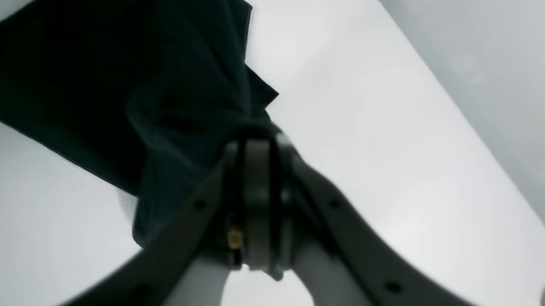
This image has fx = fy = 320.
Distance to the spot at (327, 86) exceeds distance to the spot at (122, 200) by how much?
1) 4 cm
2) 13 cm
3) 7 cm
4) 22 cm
2

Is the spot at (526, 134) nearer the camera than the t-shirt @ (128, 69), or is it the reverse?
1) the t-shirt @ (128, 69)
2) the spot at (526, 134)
1

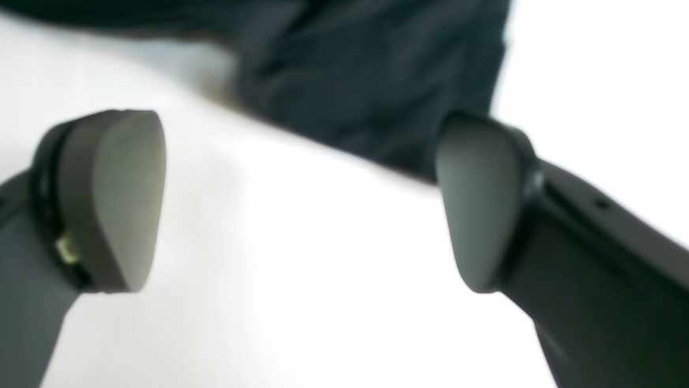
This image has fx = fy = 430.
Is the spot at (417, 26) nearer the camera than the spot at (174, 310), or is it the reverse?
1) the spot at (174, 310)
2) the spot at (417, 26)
1

